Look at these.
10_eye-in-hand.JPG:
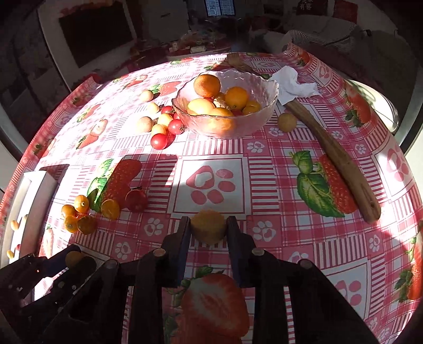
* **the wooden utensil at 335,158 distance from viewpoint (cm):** 14
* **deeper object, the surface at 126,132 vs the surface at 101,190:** surface at 126,132
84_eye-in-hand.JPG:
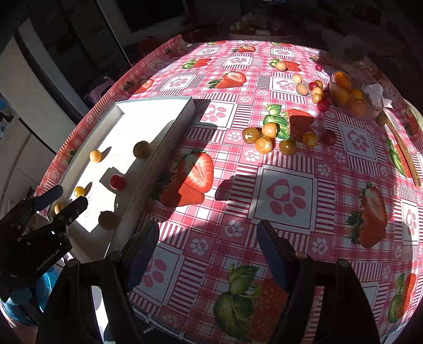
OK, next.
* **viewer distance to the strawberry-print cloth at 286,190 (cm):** 17
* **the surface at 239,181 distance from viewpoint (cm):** 19
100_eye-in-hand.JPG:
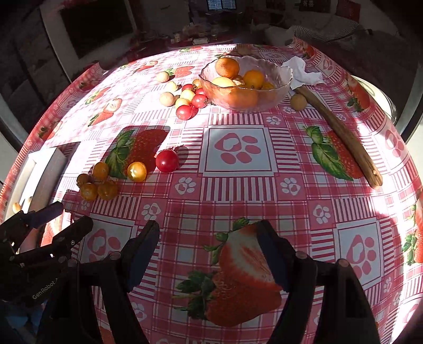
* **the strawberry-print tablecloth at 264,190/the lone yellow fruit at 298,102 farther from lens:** lone yellow fruit
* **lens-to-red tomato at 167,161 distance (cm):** 15
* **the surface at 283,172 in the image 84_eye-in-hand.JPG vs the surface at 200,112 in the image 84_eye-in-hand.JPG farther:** surface at 200,112 in the image 84_eye-in-hand.JPG
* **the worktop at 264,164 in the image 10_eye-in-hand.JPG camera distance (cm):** 16
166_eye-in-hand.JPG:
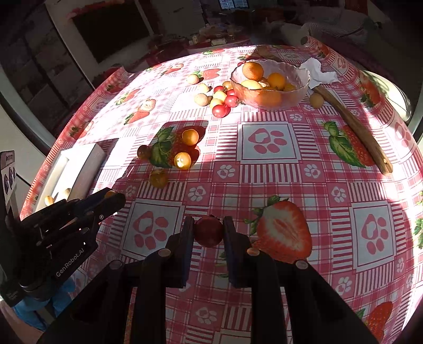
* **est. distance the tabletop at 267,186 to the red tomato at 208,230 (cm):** 8
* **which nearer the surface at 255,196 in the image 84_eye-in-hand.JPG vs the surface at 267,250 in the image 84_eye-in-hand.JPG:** surface at 267,250 in the image 84_eye-in-hand.JPG
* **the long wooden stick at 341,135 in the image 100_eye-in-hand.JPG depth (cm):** 15
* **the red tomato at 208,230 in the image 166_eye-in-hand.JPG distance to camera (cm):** 11
